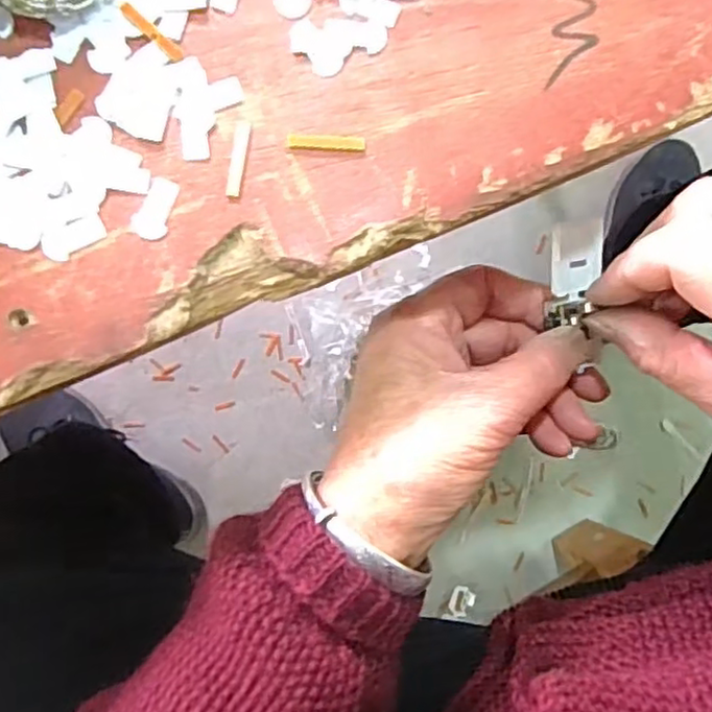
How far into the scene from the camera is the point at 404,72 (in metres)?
0.208

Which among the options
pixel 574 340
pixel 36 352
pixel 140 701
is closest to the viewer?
pixel 36 352

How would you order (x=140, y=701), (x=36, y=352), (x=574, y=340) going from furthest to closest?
(x=574, y=340), (x=140, y=701), (x=36, y=352)

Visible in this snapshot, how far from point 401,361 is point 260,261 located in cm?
6.3

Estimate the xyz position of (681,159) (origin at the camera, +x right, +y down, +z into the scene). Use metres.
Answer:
(0.345, -0.206, 0.752)

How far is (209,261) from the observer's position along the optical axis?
20.2 centimetres

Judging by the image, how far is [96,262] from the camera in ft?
0.655

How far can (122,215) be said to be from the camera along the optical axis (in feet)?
0.659

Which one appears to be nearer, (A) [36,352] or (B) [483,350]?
(A) [36,352]

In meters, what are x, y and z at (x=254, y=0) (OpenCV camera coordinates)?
(-0.029, -0.102, 0.208)

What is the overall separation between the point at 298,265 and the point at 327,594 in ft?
0.327

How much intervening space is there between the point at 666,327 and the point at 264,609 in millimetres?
160

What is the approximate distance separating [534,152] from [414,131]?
0.118 ft

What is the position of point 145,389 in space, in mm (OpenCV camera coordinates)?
(-218, 37, 730)

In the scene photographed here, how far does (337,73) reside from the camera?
207 mm

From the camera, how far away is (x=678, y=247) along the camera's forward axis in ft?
0.680

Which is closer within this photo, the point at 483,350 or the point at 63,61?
the point at 63,61

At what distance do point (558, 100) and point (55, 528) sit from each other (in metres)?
0.310

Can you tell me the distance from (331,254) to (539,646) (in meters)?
0.170

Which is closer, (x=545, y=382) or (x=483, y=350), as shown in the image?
(x=545, y=382)

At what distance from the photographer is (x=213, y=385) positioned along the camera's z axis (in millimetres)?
737

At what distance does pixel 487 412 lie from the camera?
225mm

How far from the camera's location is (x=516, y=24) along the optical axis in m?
0.212
